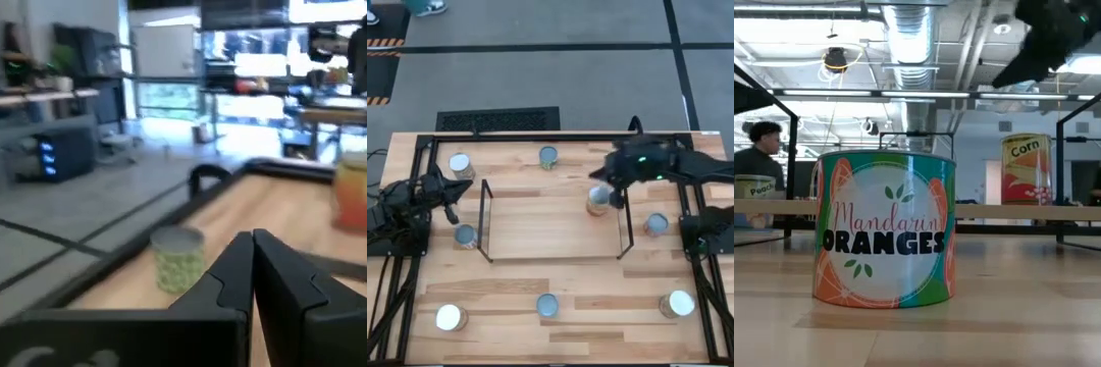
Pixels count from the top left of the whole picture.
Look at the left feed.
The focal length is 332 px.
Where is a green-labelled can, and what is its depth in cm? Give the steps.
Pixel: (178, 256)
Endpoints: (155, 263), (202, 255)
Span in the image = √((202 − 155)² + (263 − 255)²) = 48 px
Actual span ≈ 5.7 cm
Distance = focal length × actual span / span in the image = 332 × 5.7 / 48 = 39.4 cm
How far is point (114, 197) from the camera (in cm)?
276.5
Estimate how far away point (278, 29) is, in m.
4.354
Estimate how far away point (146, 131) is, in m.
4.927
